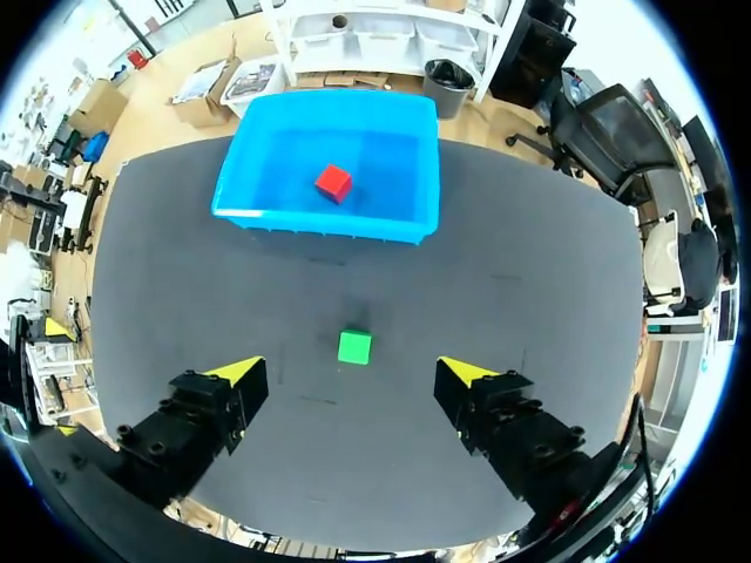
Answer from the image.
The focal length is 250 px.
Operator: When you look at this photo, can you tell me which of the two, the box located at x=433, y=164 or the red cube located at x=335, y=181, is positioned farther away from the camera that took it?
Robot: The red cube
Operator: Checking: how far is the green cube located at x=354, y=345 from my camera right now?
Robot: 23.5 centimetres
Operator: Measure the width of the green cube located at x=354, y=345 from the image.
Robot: 3.3 centimetres
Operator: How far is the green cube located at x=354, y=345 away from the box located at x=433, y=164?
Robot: 18.8 centimetres
